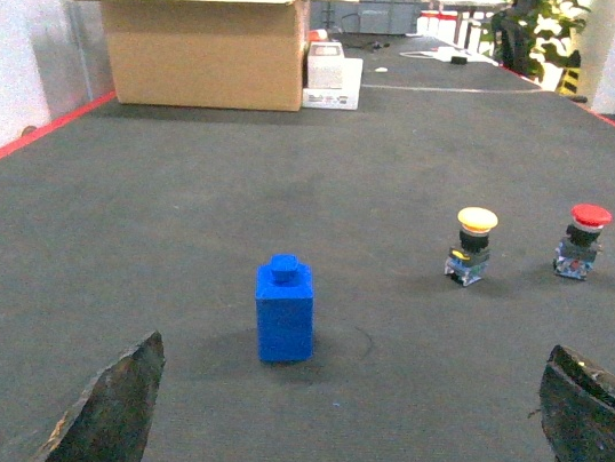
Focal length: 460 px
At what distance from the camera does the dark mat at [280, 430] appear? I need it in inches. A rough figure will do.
13 in
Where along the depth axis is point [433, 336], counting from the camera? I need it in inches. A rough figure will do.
17 in
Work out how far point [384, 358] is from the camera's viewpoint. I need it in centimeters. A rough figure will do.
41 cm
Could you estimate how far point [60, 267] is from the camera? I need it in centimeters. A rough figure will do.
53 cm
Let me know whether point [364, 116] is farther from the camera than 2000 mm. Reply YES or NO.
NO
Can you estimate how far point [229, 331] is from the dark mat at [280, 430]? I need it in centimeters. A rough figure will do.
12 cm
